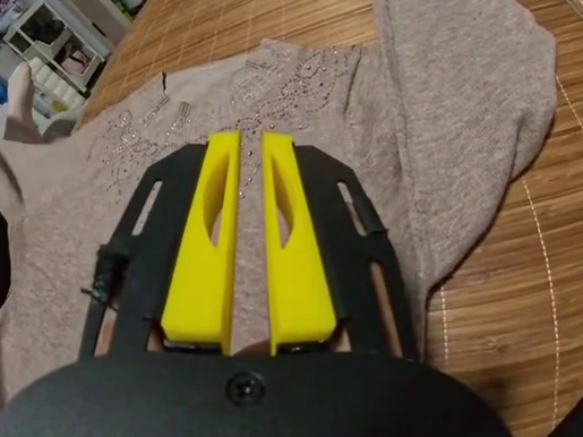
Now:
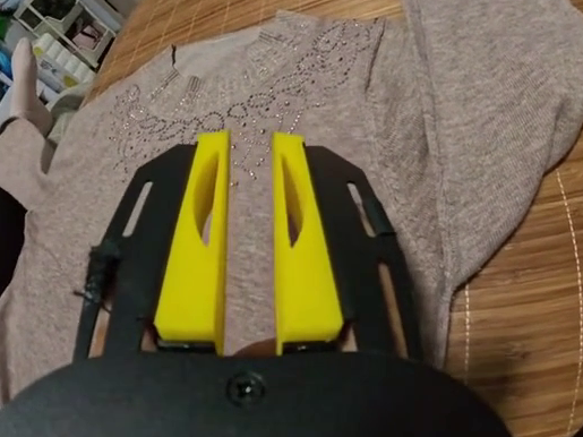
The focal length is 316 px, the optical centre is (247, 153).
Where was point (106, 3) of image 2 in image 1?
[95, 29]
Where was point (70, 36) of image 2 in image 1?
[59, 61]
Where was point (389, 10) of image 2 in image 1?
[366, 37]
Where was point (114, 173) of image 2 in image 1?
[108, 194]
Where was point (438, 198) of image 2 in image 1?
[410, 208]
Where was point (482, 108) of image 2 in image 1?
[450, 124]
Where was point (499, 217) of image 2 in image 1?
[467, 223]
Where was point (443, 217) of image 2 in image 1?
[415, 225]
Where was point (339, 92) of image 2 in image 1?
[319, 115]
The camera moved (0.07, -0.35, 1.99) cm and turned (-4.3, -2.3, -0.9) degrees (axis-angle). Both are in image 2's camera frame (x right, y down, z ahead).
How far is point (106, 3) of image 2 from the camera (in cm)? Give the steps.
In image 1: (95, 29)
Lens distortion: too large to triangulate
Estimated depth ≈ 214.8 cm
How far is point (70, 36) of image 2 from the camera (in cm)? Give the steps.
In image 1: (59, 61)
Lens distortion: too large to triangulate
Estimated depth ≈ 204.3 cm
